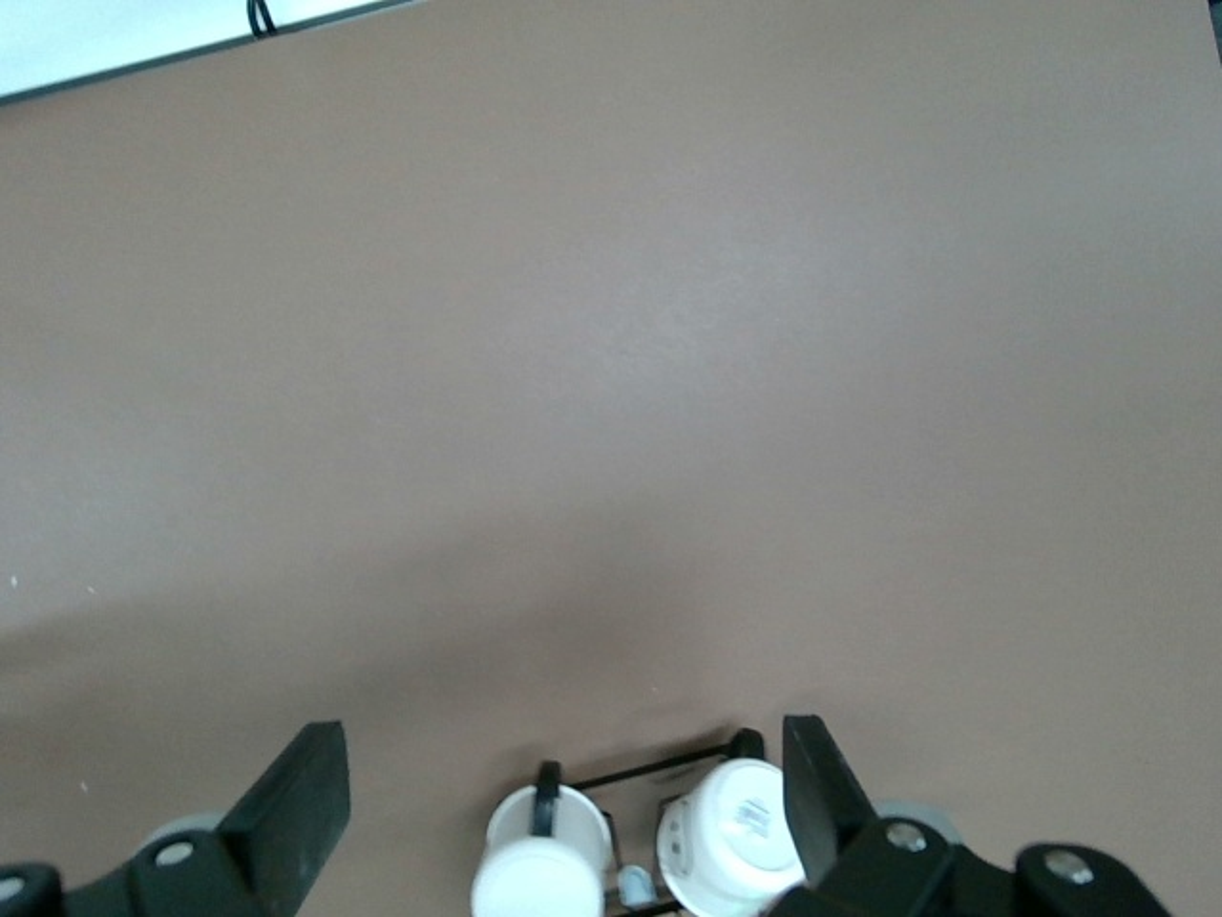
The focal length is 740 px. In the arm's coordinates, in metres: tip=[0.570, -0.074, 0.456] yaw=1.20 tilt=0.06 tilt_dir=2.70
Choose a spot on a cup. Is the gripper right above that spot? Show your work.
Cup: at (545, 860)
Going straight down, the gripper lands at: (595, 502)
Error right in the picture: about -0.034 m
Error up in the picture: about -0.224 m
Picture right, in the arm's axes = (cos(yaw), sin(yaw)) = (cos(1.20), sin(1.20)) = (0.362, 0.932)
Picture up, in the arm's axes = (-sin(yaw), cos(yaw)) = (-0.932, 0.362)
Move = error right * picture right + error up * picture up = -0.034 * (0.362, 0.932) + (-0.224) * (-0.932, 0.362) = (0.196, -0.113) m
Target = tip + move = (0.570, -0.074) + (0.196, -0.113) = (0.766, -0.187) m
Length of the move = sqrt(0.196^2 + (-0.113)^2) = 0.226 m
Lined up (within 0.02 m)? 0.226 >= 0.02, so no
